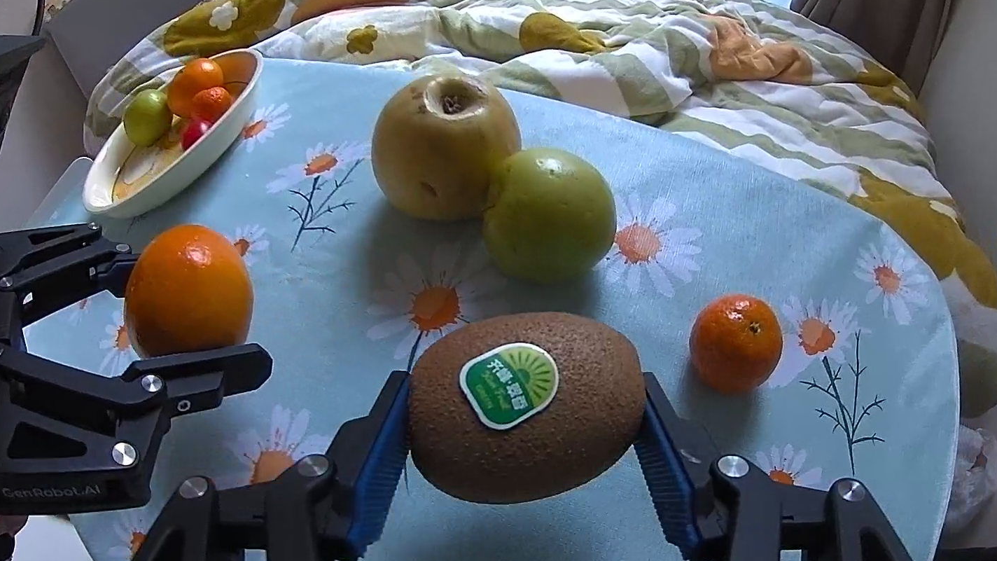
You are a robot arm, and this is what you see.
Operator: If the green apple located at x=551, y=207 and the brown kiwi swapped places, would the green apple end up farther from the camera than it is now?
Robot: no
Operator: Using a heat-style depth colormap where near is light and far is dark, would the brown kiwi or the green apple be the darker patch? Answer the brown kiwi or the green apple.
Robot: the green apple
